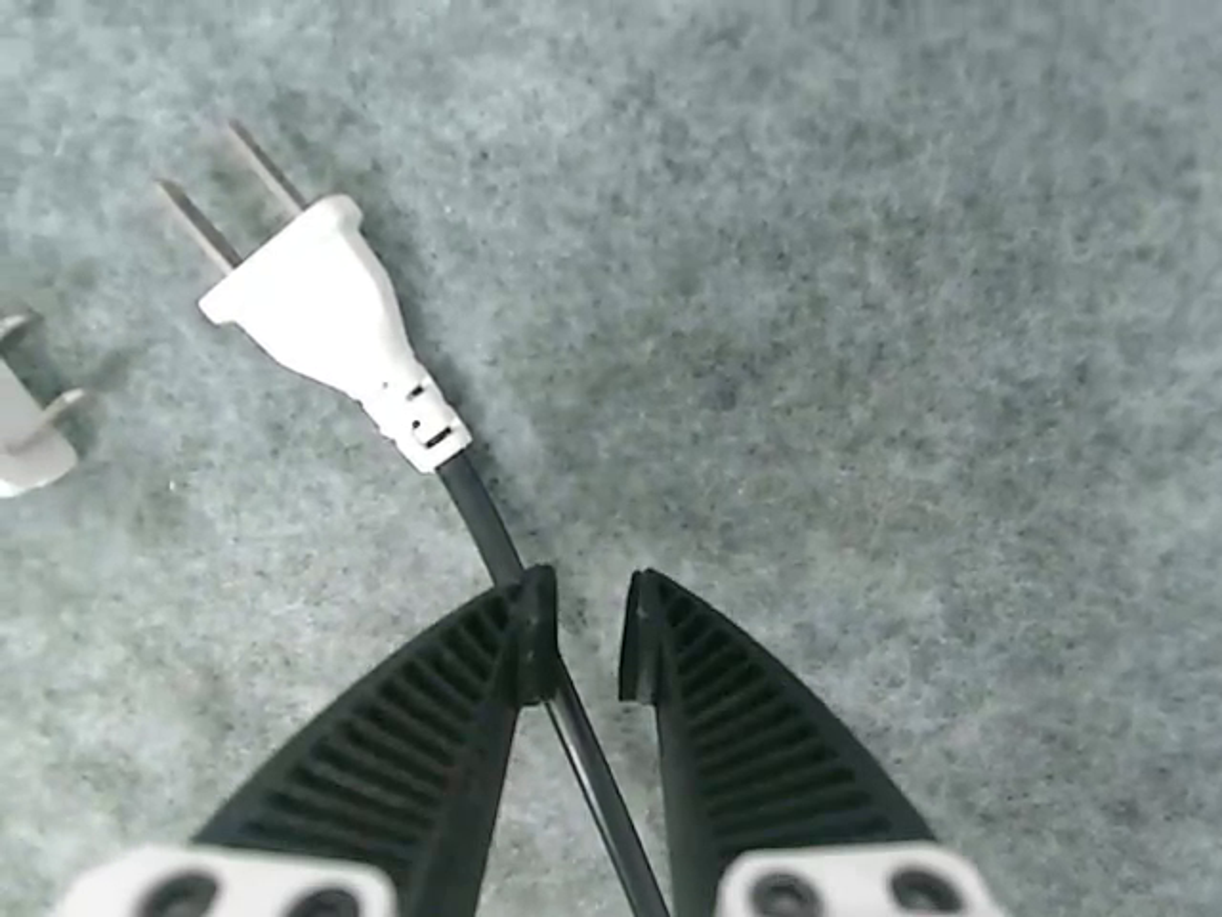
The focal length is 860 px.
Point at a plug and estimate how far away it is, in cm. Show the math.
Position in the image: (312, 295)
Opposite edges: (279, 362), (365, 241)
Size in the image = √((365 − 279)² + (362 − 241)²) = 148 px
True size ≈ 2.1 cm
Distance from the camera = focal length × true size / size in the image = 860 × 2.1 / 148 = 12.2 cm
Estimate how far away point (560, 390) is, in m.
0.13
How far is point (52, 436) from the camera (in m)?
0.13
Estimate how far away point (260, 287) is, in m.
0.12
